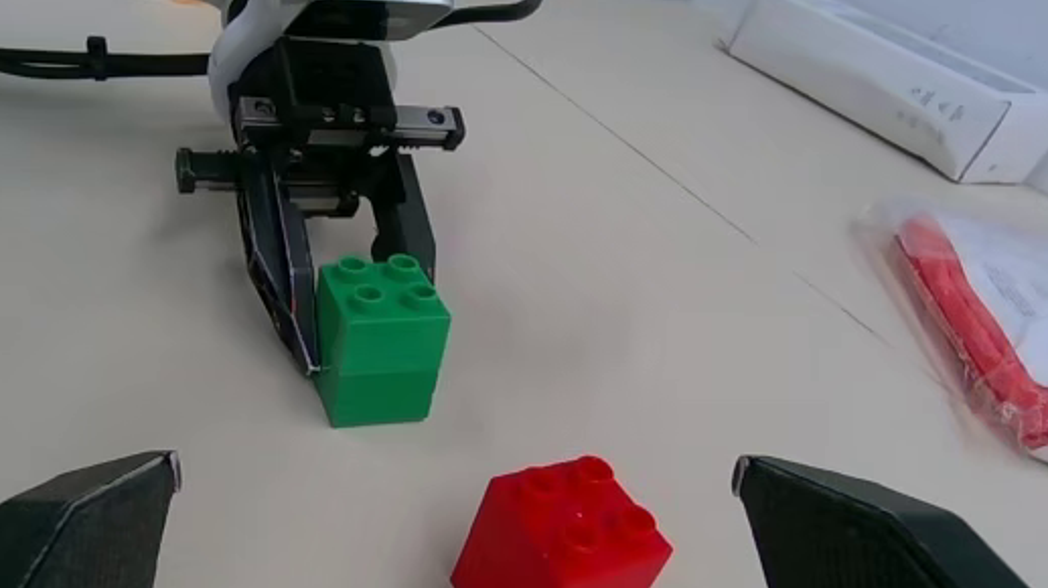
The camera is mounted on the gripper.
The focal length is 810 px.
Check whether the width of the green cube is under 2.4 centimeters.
Nope
